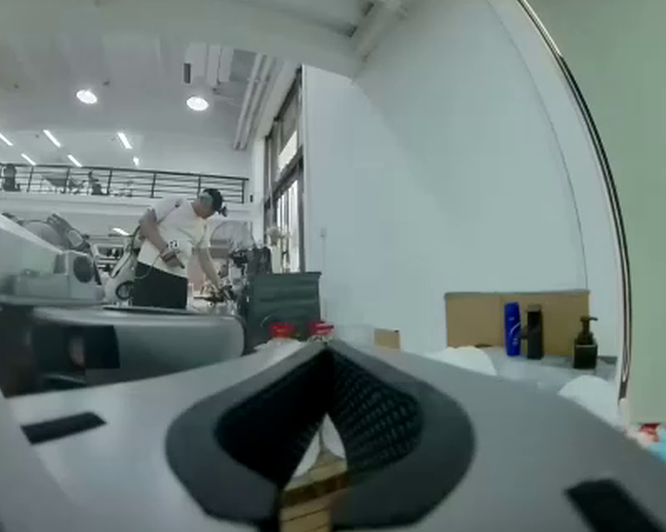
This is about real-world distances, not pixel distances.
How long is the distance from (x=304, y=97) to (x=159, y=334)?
11.158 ft

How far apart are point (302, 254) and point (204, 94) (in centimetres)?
449.2

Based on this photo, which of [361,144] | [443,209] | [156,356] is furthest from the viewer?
[361,144]

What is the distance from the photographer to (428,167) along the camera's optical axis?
45.91 inches

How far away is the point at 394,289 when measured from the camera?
1474 mm

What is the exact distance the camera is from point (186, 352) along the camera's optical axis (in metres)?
0.10

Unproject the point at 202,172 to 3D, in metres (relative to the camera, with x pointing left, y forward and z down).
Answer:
(3.368, 5.690, -2.305)

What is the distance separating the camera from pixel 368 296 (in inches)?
67.74

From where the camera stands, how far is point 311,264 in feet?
8.56

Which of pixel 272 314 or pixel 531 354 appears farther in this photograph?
pixel 272 314

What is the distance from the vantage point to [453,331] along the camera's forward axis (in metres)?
1.09

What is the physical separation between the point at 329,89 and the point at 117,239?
522.0 cm

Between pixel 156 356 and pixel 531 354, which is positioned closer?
pixel 156 356

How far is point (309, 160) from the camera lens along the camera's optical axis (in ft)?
8.45

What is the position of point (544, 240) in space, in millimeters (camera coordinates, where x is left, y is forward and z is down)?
(-735, 727, -57)

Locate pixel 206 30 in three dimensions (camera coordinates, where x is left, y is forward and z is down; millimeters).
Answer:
(829, 1063, -1467)

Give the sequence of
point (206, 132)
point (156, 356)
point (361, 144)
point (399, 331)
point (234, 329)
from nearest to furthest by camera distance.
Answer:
point (156, 356)
point (234, 329)
point (399, 331)
point (361, 144)
point (206, 132)

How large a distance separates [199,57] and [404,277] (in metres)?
5.29

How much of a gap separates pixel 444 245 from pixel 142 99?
672.4 centimetres

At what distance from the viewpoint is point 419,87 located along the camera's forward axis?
3.693 ft

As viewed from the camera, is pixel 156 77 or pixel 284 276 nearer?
pixel 284 276

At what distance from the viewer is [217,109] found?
198.25 inches

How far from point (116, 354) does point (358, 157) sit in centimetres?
187.1
